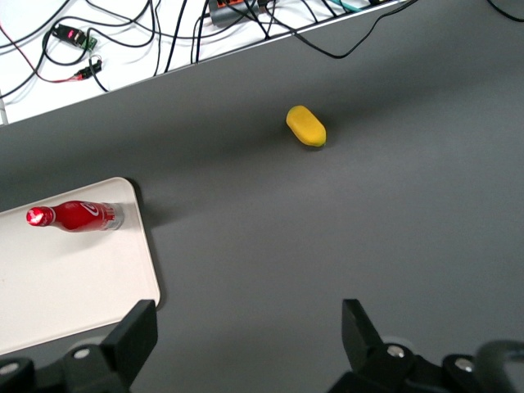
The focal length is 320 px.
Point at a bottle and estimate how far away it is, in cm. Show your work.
Position in the image: (74, 216)
Edges: (75, 201), (75, 232)
Apparent size = 232 - 201 = 31 px
Actual size ≈ 4.9 cm
Depth = focal length * actual size / apparent size = 320 * 4.9 / 31 = 50.6 cm
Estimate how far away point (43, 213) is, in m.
0.440
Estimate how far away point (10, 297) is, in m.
0.617
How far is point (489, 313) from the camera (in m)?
0.552
